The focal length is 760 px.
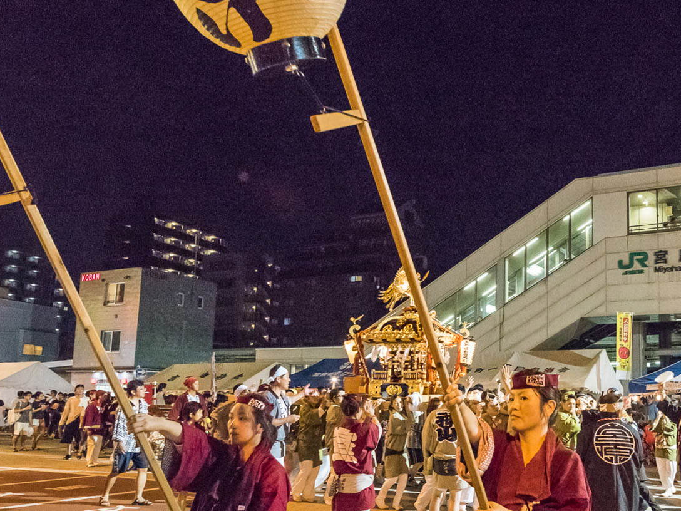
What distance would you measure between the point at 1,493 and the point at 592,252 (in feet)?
79.2

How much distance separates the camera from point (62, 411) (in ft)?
84.2

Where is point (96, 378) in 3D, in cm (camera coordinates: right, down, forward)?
(-1332, 670, 4211)

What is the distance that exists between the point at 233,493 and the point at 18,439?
2289 centimetres

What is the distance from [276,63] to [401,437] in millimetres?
9516

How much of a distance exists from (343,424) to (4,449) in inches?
775

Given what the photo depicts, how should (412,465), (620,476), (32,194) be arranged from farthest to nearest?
(412,465), (620,476), (32,194)

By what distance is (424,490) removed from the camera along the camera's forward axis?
36.3 ft

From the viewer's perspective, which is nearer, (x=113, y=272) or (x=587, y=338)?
(x=587, y=338)

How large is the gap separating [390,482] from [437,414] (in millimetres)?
3010

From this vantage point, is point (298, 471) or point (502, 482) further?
point (298, 471)

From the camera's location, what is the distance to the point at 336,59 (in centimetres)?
332

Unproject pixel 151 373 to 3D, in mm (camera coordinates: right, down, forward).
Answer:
(-11659, 7245, 47435)

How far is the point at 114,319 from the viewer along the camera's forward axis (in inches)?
1846

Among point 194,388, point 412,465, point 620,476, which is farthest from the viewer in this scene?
point 412,465

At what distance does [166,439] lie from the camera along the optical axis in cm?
342

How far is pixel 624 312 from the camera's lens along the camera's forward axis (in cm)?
2974

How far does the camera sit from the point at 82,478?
16.2 m

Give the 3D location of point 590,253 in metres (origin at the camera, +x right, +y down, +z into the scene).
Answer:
(10.14, -0.07, 30.84)

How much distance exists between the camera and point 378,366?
17.3m

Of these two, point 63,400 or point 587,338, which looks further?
point 587,338

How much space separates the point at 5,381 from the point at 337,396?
803 inches

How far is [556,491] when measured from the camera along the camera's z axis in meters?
3.68
